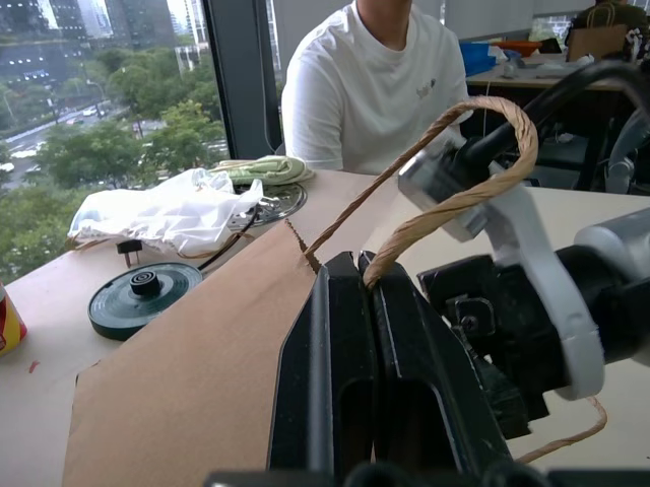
Estimate how far from the lens point (447, 46) is.
I'd say 88.8 cm.

What distance separates point (349, 321) from the camera?
6.7 cm, roughly.

How far does the camera sit from point (628, 330)?
Depth: 15.3 cm.

Tell me how far into the scene point (87, 290) sits, measured from the camera.
Point (87, 290) sits about 45.4 cm away.

I want to know how far point (176, 207) is from the camera.
Roughly 53.6 cm from the viewpoint.

Distance of point (349, 321) relative to point (358, 112)?
Somewhere around 84.6 cm.

